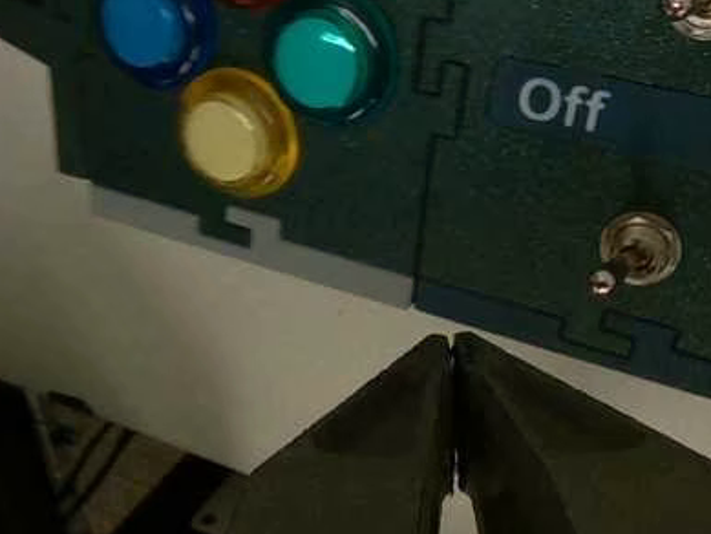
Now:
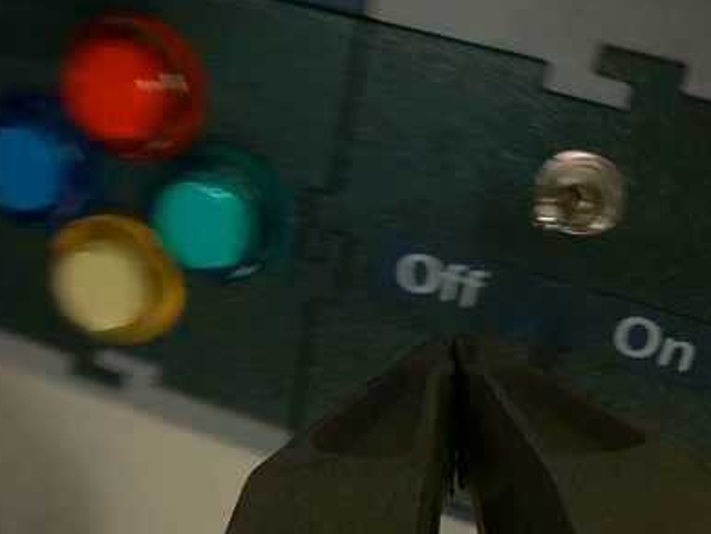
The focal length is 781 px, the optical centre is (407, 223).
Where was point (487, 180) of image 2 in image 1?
out of view
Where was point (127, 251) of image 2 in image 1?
[246, 102]
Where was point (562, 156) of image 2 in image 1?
out of view
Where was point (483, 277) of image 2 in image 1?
[606, 97]
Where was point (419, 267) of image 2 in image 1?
[539, 93]
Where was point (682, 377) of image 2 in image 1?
out of view
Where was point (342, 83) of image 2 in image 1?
out of view
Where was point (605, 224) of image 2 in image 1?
out of view
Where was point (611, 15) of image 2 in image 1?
out of view
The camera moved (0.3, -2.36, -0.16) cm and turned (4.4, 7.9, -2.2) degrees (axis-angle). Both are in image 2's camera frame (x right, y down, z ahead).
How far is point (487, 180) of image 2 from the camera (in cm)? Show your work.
In image 1: out of view, so can't triangulate
Depth by eye: about 16.1 cm
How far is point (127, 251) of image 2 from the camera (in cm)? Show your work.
In image 1: (246, 102)
Lens distortion: small
Corrected for the turn = (246, 102) rotated by (-4.4, -7.9, 2.2) degrees = (136, 151)
Parallax in y = 151 - 251 = -100 px
Pixels from centre = 151 - 223 = -72 px
Depth = (focal length * move down - pixels from centre * move ahead) / parallax = (781 * (-2.36) - (-72) * (-0.16)) / (-100) = (-1843.16 - 11.52) / (-100) = -1854.68 / (-100) = 18.5 cm
